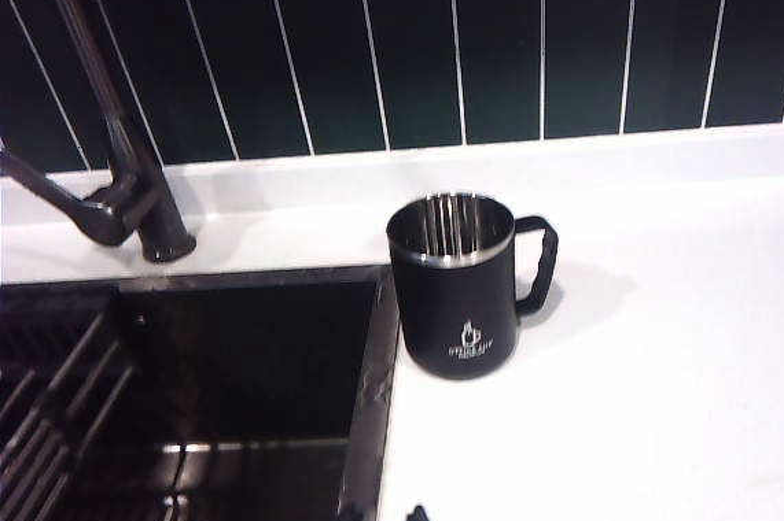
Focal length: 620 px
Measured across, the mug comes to 11.5 centimetres.
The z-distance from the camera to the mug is 39.3 centimetres.
